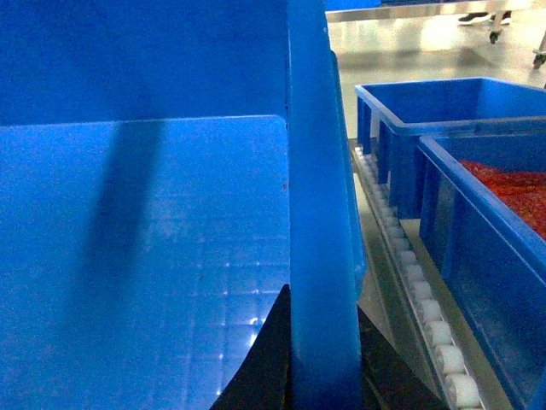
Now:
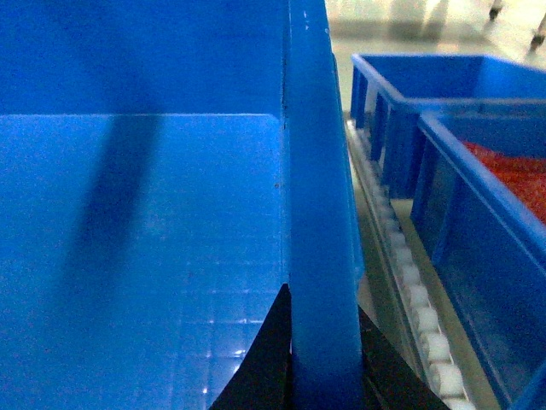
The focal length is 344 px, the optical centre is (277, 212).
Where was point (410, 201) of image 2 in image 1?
[418, 220]
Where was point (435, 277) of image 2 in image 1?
[447, 292]
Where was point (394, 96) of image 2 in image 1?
[395, 122]
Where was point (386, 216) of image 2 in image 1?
[396, 236]
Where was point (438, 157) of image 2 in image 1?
[440, 177]
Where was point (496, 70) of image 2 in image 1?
[495, 91]
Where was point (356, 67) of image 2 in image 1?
[359, 97]
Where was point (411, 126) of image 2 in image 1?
[413, 149]
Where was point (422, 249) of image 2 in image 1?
[433, 266]
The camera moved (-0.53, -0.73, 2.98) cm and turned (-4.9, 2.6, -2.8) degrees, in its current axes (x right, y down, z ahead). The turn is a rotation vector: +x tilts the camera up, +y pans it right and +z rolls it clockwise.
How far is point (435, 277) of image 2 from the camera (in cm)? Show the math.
Same point in image 1: (447, 292)
Lens distortion: small
With the camera's turn undone = (447, 292) rotated by (4.9, -2.6, 2.8) degrees = (422, 268)
Disparity in x = 422 - 435 = -13 px
Pixels from centre = 422 - 277 = 145 px
Depth = (focal length × move right - pixels from centre × move ahead) / disparity = (344 × (-0.53) - 145 × 2.98) / (-13) = (-182.32 - 432.1) / (-13) = -614.42 / (-13) = 47.3 cm
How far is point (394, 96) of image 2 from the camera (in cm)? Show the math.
Same point in image 1: (395, 122)
Lens distortion: small
With the camera's turn undone = (395, 122) rotated by (4.9, -2.6, 2.8) degrees = (386, 97)
Disparity in x = 386 - 394 = -8 px, too small to triangulate
Estimated depth ≈ 51.5 cm
